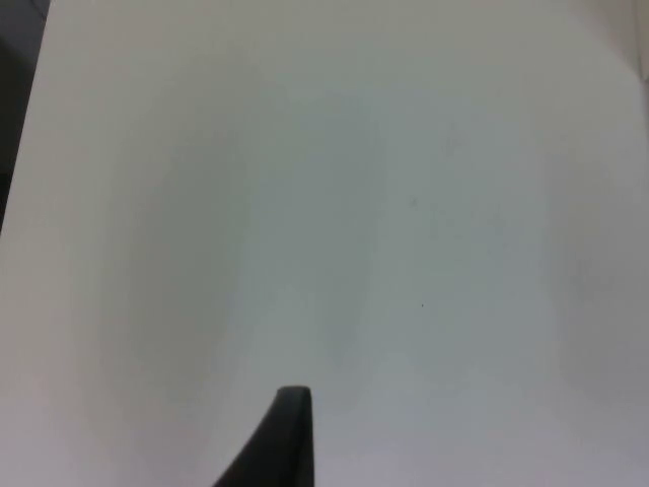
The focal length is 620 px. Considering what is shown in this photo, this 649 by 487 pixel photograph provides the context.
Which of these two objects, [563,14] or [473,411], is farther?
[563,14]

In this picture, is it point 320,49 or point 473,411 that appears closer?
point 473,411

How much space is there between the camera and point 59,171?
0.478 metres

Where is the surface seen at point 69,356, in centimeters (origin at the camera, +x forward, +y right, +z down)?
(43.1, -17.8, 7.0)

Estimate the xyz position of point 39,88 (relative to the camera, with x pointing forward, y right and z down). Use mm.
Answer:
(504, -232, -133)

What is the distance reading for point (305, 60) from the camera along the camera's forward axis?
491 millimetres

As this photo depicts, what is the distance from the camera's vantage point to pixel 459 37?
1.592 feet

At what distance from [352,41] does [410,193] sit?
0.452ft

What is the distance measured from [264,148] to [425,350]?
0.628 feet

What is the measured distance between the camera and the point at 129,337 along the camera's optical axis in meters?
0.433

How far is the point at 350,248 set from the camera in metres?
0.439

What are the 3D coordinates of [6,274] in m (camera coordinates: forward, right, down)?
(0.454, -0.233, 0.014)

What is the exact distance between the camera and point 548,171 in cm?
44.4

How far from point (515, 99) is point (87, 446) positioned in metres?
0.385

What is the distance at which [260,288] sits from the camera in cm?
43.5

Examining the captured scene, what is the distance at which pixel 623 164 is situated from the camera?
1.445 feet

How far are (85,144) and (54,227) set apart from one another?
0.070 meters

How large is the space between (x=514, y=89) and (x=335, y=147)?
0.461 feet

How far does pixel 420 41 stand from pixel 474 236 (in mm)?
166

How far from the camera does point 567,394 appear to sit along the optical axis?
396 mm

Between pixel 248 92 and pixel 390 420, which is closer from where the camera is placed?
pixel 390 420
